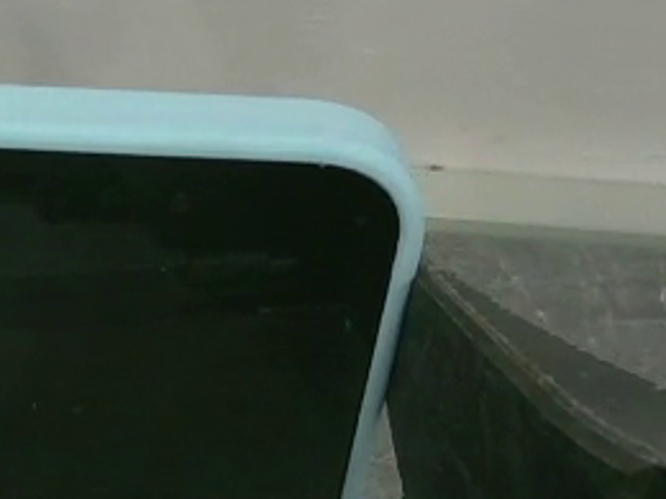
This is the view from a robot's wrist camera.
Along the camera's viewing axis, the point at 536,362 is 10.6 centimetres out.
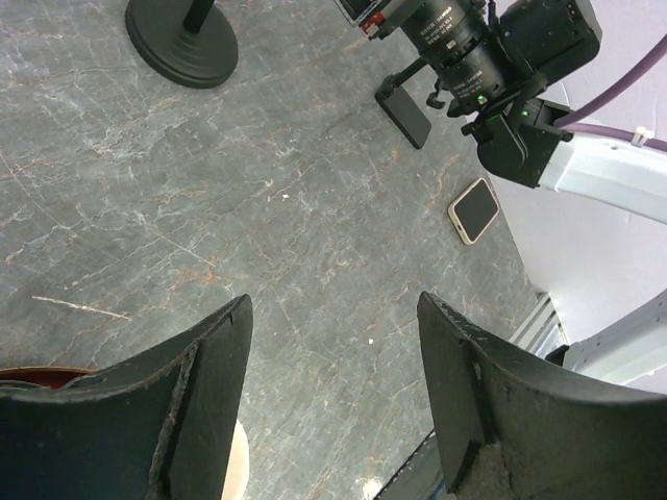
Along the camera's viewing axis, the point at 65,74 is 34.5 centimetres out.
